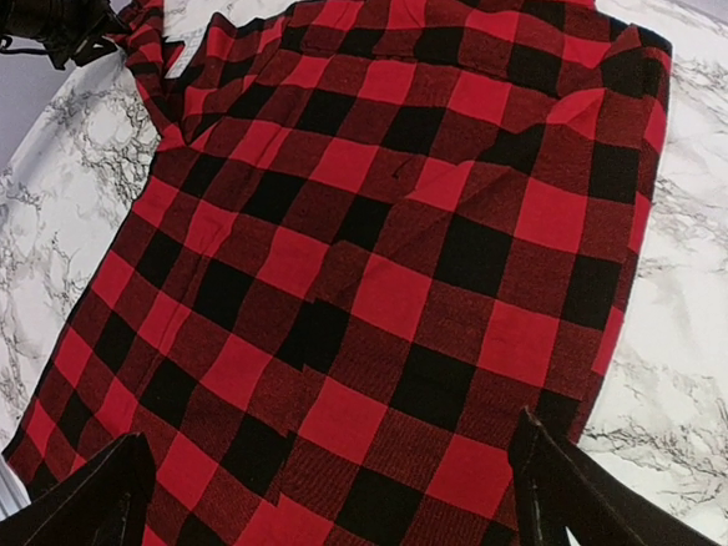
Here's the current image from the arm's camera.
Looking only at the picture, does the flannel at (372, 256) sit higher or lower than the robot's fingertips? Higher
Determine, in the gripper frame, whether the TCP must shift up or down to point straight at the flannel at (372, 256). Down
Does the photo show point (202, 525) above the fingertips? No
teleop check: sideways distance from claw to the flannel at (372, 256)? Right: 3.1 centimeters
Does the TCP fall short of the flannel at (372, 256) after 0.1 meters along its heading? Yes
